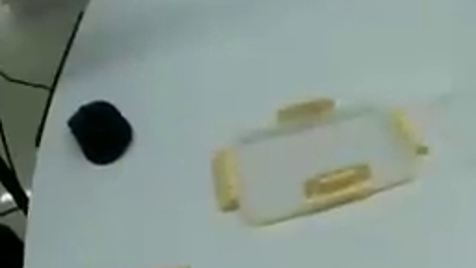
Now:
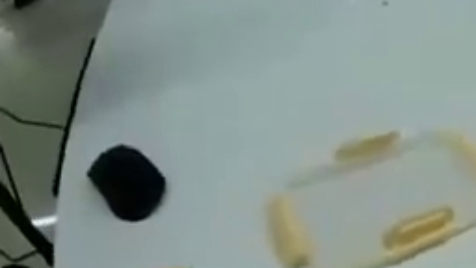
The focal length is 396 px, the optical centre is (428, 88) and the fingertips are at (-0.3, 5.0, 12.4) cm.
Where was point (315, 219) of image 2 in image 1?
[249, 170]
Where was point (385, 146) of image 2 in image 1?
[320, 112]
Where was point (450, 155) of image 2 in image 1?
[381, 125]
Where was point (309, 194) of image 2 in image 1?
[250, 149]
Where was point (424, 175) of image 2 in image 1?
[353, 141]
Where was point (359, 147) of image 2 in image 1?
[297, 110]
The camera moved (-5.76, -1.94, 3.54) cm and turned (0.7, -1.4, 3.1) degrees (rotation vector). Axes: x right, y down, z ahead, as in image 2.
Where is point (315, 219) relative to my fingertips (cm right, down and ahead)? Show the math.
Match in image 1: (249, 170)
Lens distortion: too large to triangulate
Estimated depth: about 31.1 cm
Right of the camera: about -9.5 cm
Down from the camera: about 11.0 cm
From the fingertips = (right, down, depth) - fingertips = (-9.5, 11.0, 31.1) - (-0.3, 5.0, 12.4) = (-9.2, 6.0, 18.7) cm
Is that point where the fingertips would close? no
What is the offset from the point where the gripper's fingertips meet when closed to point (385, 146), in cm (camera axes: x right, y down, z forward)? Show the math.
Match in image 1: (320, 112)
Lens distortion: small
With the camera's turn undone = (320, 112) rotated by (-0.7, 1.4, -3.1) degrees = (332, 122)
Disparity in x = 332 - 385 = -53 px
Pixels from centre = 332 - 428 = -96 px
Depth = (focal length * move right - pixels from centre * move ahead) / disparity = (396 * (-5.76) - (-96) * 3.54) / (-53) = (-2280.96 - (-339.84)) / (-53) = -1941.12 / (-53) = 36.6 cm
Right of the camera = (x - centre x) * depth / focal length = (385 - 428) * 36.6 / 396 = -4.0 cm
Down from the camera = (y - centre y) * depth / focal length = (146 - 88) * 36.6 / 396 = 5.4 cm
From the fingertips = (right, down, depth) - fingertips = (-4.0, 5.4, 36.6) - (-0.3, 5.0, 12.4) = (-3.7, 0.4, 24.2) cm
Is that point where the fingertips would close? no
